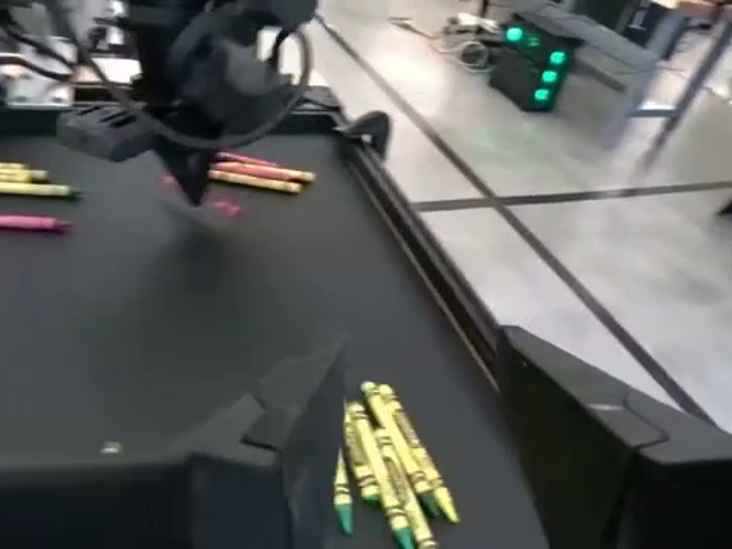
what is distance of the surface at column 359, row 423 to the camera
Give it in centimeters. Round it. About 30cm
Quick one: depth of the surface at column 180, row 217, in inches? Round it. About 17in
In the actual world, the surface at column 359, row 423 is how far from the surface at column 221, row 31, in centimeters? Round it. About 26cm
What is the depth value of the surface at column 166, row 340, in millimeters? About 331mm
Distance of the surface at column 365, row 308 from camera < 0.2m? No
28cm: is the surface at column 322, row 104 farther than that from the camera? Yes
